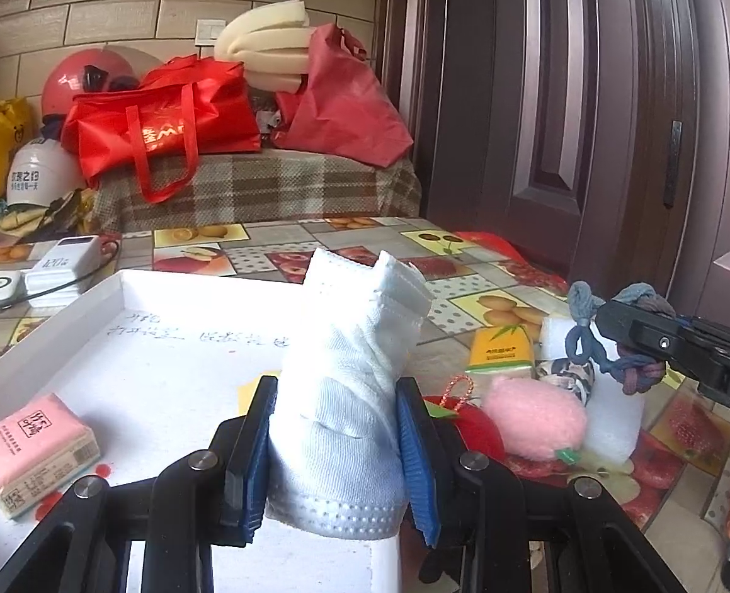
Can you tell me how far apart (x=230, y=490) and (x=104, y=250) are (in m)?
0.561

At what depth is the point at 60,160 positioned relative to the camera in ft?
2.042

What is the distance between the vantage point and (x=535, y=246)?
0.899 metres

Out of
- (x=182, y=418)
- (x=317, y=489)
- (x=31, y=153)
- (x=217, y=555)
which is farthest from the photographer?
(x=31, y=153)

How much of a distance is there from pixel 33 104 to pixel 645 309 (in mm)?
1269

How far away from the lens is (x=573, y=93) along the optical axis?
2.365 ft

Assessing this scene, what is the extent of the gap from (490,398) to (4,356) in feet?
1.074

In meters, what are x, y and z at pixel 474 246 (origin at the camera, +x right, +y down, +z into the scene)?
(0.202, -0.091, 0.692)

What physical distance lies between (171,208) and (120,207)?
10.9cm

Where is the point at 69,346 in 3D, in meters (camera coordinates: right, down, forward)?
(-0.239, 0.041, 0.248)

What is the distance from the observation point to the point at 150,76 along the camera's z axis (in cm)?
65.0

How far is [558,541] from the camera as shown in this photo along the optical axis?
0.064 metres

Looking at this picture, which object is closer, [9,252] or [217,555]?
[217,555]

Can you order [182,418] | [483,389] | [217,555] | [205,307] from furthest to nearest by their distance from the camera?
[205,307], [483,389], [182,418], [217,555]

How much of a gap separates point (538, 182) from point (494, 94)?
293 millimetres

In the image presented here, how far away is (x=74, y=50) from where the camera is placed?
2.203 feet

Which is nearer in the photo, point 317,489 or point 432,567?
point 317,489

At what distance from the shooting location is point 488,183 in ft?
3.307

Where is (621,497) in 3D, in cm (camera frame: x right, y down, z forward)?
(17.2, 13.0, 18.8)

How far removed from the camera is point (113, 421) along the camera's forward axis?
0.657ft

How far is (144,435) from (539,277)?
1.852ft

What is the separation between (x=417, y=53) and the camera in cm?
89.4

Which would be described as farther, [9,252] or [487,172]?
[487,172]
